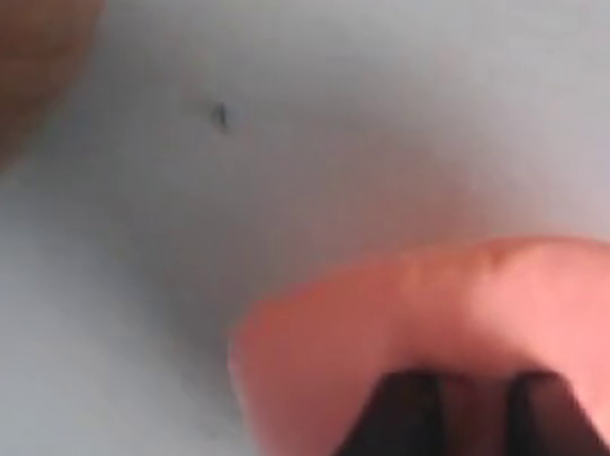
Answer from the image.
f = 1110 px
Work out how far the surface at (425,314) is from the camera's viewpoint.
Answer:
approx. 11.9 centimetres
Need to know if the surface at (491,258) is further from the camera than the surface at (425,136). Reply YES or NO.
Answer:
NO
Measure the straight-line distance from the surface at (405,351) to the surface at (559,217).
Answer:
approx. 3.5 centimetres
